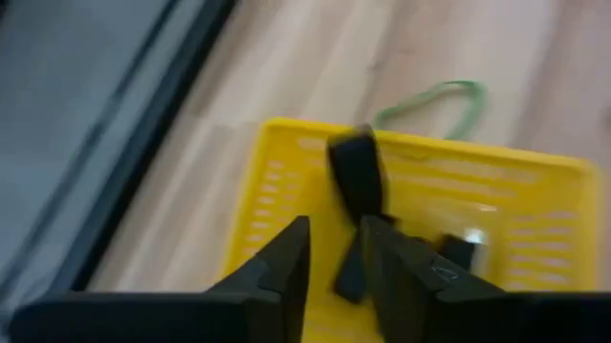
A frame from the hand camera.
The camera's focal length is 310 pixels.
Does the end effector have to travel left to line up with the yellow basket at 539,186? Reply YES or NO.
NO

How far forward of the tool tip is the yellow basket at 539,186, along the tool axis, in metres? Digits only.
0.038

